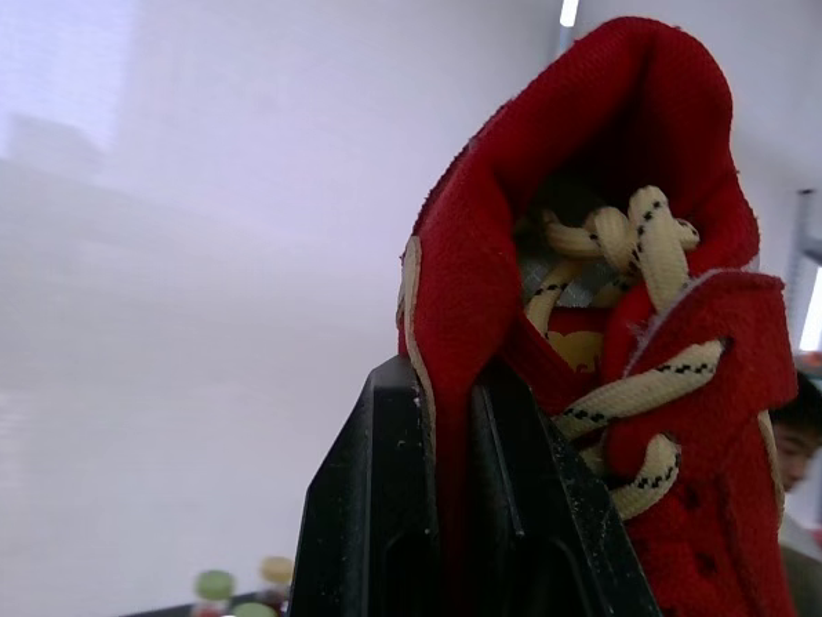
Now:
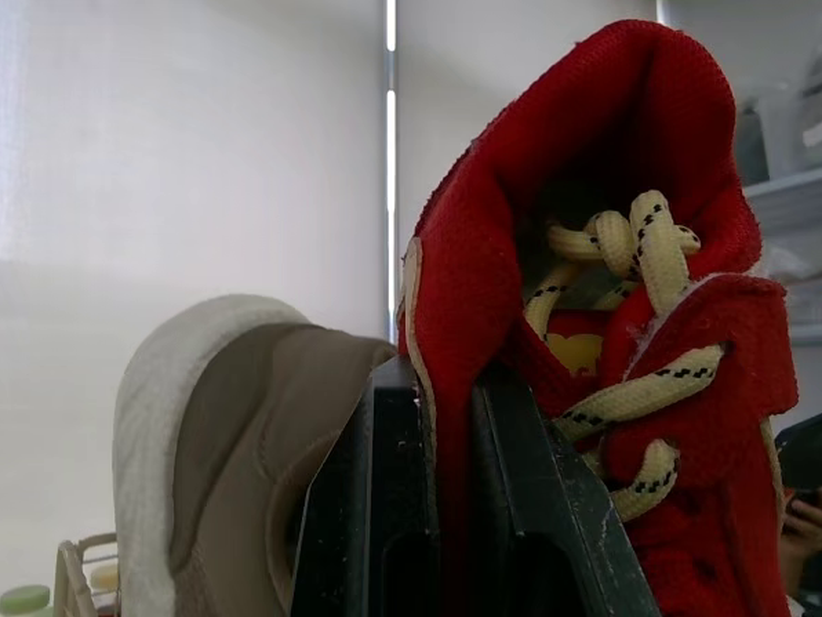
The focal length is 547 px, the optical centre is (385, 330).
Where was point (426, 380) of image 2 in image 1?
on the gripper
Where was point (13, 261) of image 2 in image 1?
[182, 225]
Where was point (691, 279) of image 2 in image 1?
on the gripper
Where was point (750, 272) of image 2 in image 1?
on the gripper
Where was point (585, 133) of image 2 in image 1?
on the gripper
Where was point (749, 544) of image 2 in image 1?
on the gripper
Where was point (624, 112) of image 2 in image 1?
on the gripper
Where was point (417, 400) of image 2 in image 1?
on the gripper
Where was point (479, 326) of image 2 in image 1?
on the gripper
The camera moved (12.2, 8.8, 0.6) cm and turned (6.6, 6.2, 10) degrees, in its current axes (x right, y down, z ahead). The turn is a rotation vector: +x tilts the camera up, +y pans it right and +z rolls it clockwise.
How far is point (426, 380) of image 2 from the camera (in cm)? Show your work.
Match in image 1: it moves with the camera, so can't triangulate
Estimated depth ~ 7.9 cm
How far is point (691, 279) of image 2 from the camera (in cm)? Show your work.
Match in image 1: it moves with the camera, so can't triangulate
Estimated depth ~ 8.6 cm
